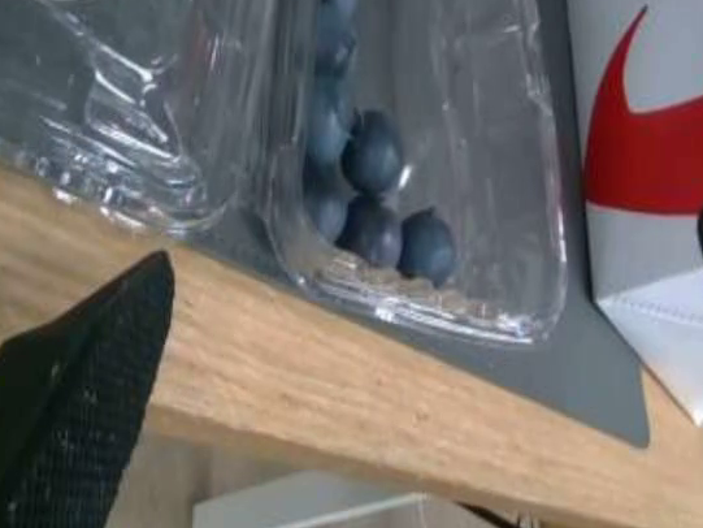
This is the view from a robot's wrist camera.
Operator: Checking: how far is the point at (x=117, y=340) from my camera right now? I need it in m. Digits only.
Robot: 0.099
Operator: Next, the distance between the point at (x=196, y=194) and the point at (x=244, y=77). I need it in m. Digits only.
Robot: 0.029
Operator: Estimate, in the real 3D scene, the distance from the point at (x=117, y=340) to the point at (x=629, y=431). I need it in m. Digits only.
Robot: 0.315
Operator: Let me know the depth of the point at (x=241, y=420). I need it in m. Digits only.
Robot: 0.159
